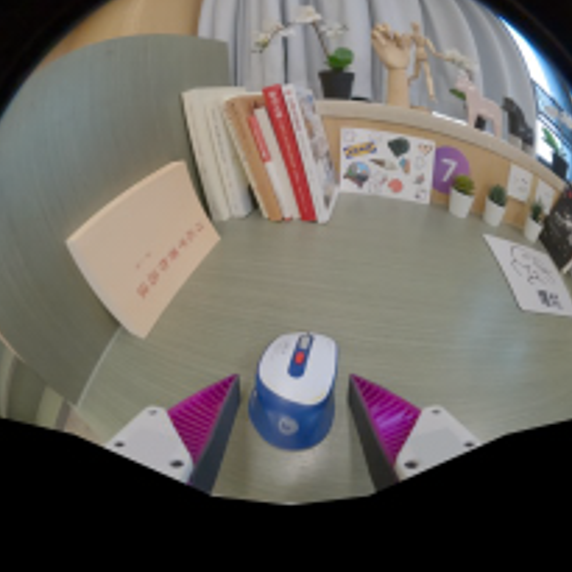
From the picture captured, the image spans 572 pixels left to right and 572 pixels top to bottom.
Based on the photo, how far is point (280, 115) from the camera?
0.290 metres

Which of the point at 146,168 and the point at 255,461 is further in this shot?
the point at 146,168

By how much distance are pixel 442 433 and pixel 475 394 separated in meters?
0.166

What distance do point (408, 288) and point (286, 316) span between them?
159mm

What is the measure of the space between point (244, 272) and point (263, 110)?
246 millimetres

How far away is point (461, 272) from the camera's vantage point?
29.5 cm

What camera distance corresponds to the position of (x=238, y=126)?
1.025 ft

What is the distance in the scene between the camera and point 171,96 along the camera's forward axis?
0.256m

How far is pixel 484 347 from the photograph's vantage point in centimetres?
20.4

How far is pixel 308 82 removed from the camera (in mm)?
582

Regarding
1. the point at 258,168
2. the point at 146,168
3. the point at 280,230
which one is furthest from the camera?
the point at 280,230

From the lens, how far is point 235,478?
0.147 metres

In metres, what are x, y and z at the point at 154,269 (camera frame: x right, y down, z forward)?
(-0.167, -0.021, 0.279)

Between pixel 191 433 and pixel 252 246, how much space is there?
12.24 inches

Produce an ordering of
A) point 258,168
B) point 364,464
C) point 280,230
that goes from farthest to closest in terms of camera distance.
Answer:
point 280,230 > point 258,168 > point 364,464

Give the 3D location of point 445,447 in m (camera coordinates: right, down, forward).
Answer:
(0.060, 0.062, 0.061)

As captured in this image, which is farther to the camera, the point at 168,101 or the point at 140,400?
the point at 168,101

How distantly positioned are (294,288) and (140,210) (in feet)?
0.715

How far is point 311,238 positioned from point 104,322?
0.325 metres

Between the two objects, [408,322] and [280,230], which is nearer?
[408,322]

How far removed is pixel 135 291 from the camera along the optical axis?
25.2 cm

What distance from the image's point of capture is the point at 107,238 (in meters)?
0.213

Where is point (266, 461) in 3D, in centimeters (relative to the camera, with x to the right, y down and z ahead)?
(-1.7, 14.2, 15.9)
